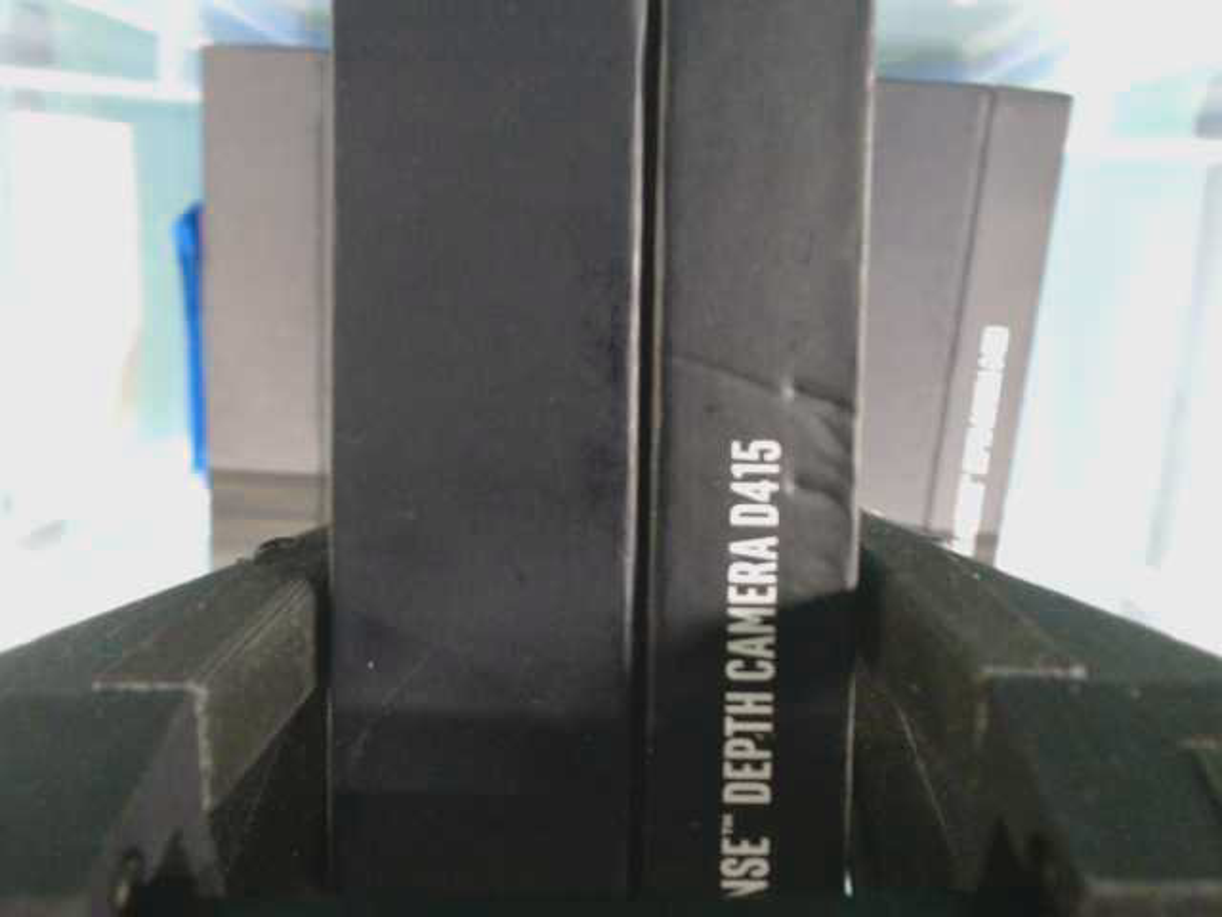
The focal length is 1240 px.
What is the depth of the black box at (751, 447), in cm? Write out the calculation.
True span ≈ 2.0 cm
Edge pixels: (653, 444), (855, 451)
Apparent span = sqrt((855 - 653)^2 + (451 - 444)^2) = 202 px
Distance from the camera = focal length * true span / apparent span = 1240 * 2.0 / 202 = 12.3 cm
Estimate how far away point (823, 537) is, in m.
0.12
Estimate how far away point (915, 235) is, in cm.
31.3
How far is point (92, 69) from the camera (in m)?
0.33
